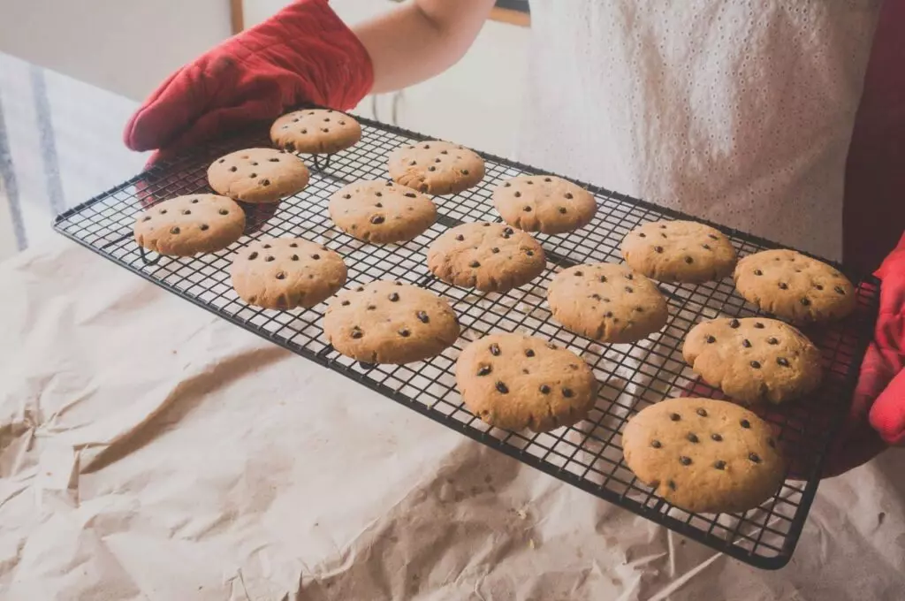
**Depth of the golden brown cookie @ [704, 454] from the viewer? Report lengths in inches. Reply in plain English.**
Relative to the camera, the golden brown cookie @ [704, 454] sits at a depth of 21.1 inches.

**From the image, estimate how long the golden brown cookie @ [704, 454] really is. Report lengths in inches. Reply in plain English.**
Tip to tip, the golden brown cookie @ [704, 454] measures about 2.8 inches.

